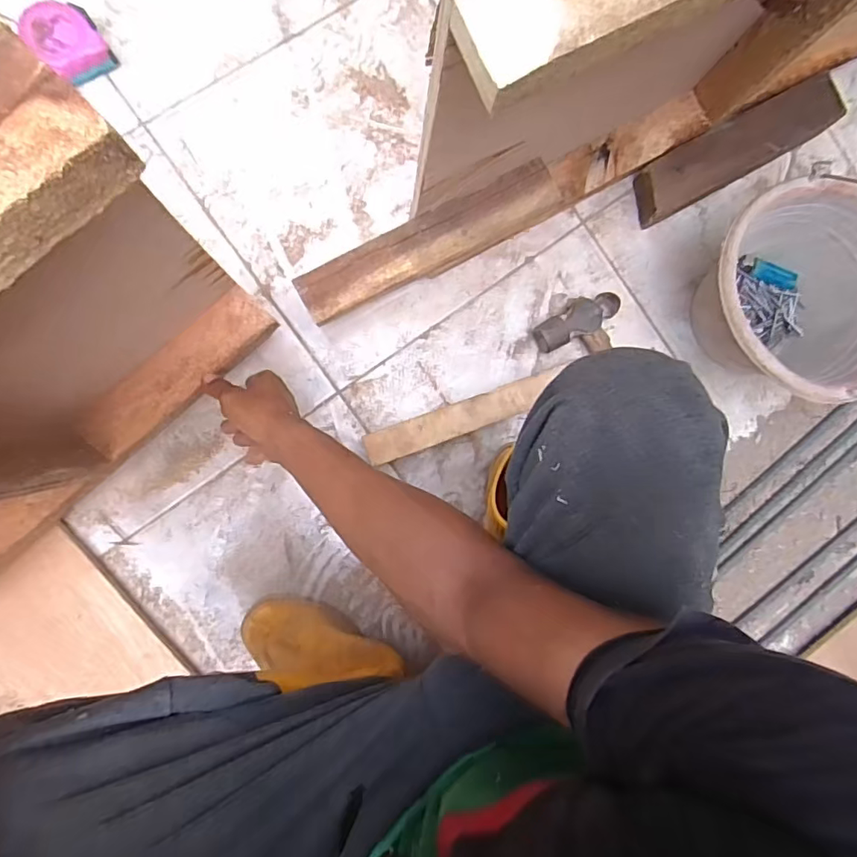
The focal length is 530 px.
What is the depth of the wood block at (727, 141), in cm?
71.7
